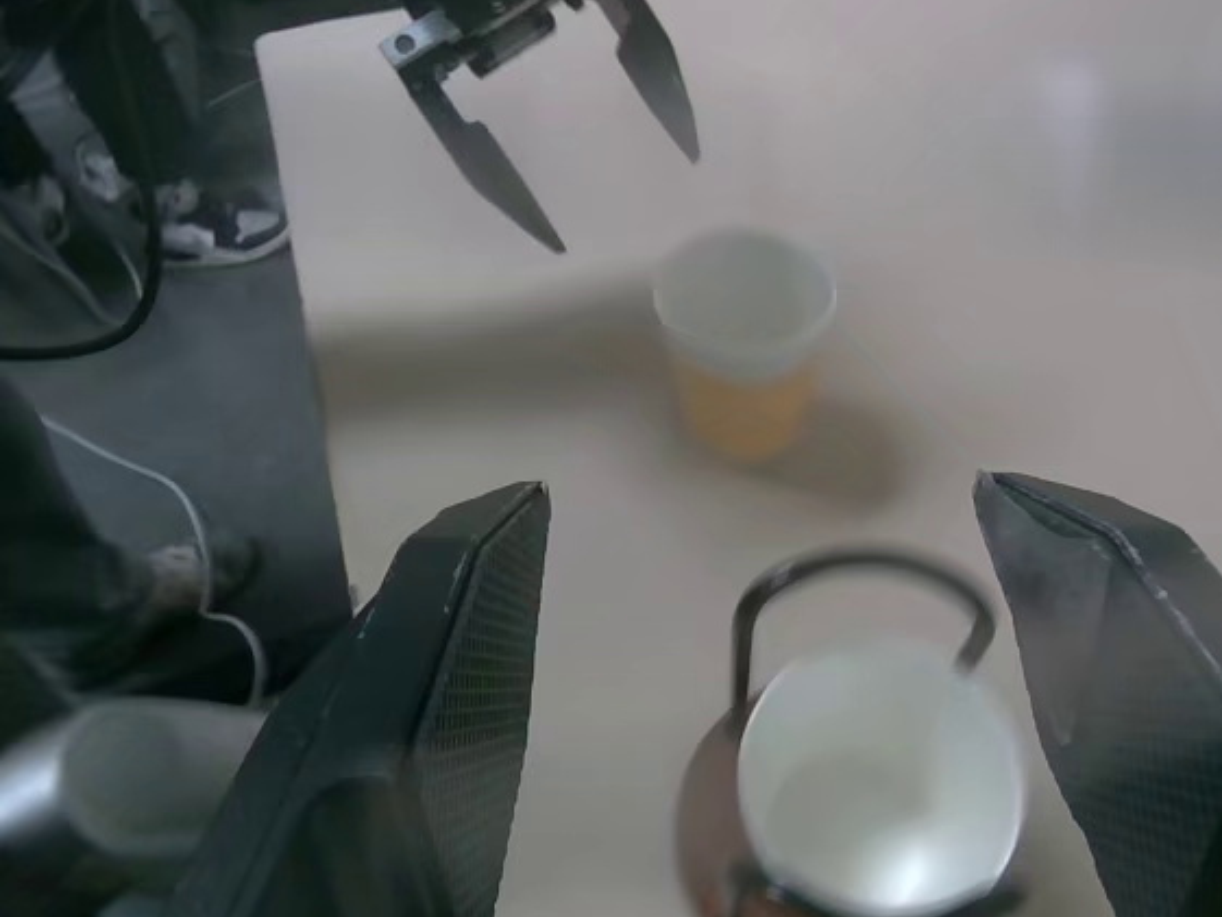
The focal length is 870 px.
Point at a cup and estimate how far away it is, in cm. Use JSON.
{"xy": [743, 299], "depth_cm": 35.9}
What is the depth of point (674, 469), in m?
0.385
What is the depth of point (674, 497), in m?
0.377
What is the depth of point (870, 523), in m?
0.365
